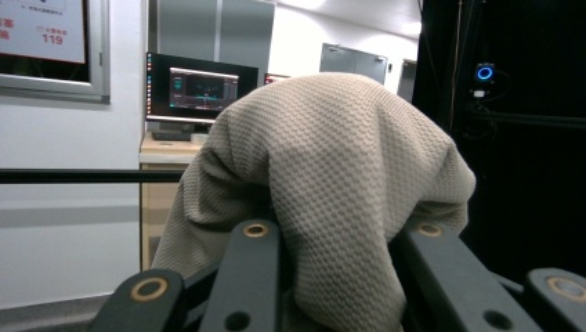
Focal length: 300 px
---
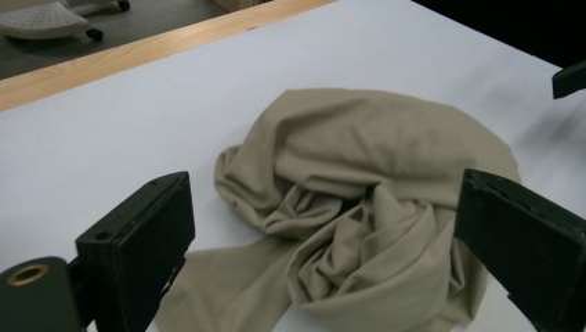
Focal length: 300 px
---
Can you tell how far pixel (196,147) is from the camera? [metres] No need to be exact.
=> 0.3
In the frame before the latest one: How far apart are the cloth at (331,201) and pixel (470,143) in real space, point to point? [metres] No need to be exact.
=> 1.7
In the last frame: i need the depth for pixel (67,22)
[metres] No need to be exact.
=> 1.4
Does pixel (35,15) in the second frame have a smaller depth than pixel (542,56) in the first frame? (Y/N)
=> N
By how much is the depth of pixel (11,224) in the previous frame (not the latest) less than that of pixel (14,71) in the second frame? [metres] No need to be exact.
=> 0.2
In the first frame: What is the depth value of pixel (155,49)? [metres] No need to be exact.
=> 1.7
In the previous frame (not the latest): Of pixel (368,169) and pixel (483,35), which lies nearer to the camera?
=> pixel (368,169)
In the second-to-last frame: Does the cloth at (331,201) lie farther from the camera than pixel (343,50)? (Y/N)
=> N
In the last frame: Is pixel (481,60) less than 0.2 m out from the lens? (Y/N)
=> N
